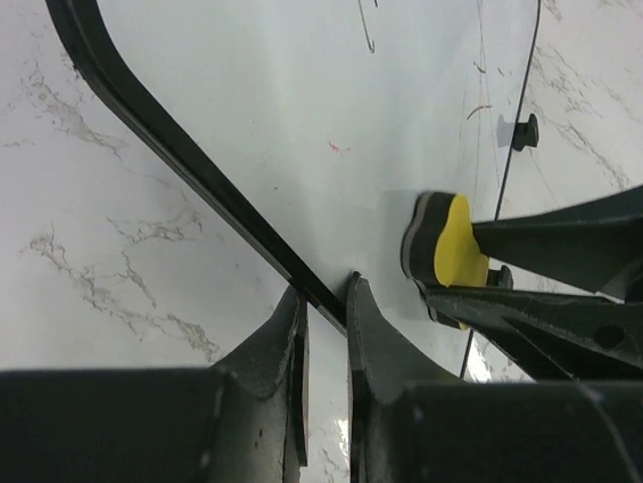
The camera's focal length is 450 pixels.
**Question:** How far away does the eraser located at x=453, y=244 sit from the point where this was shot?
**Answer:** approximately 18.9 cm

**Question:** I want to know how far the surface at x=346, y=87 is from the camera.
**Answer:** approximately 13.0 cm

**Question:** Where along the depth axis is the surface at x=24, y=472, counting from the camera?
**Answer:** approximately 3.0 cm

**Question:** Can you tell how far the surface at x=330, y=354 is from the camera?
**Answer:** approximately 28.6 cm

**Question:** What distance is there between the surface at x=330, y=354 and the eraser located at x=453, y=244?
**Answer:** approximately 13.0 cm

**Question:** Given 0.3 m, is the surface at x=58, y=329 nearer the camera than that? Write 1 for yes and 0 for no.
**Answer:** 1

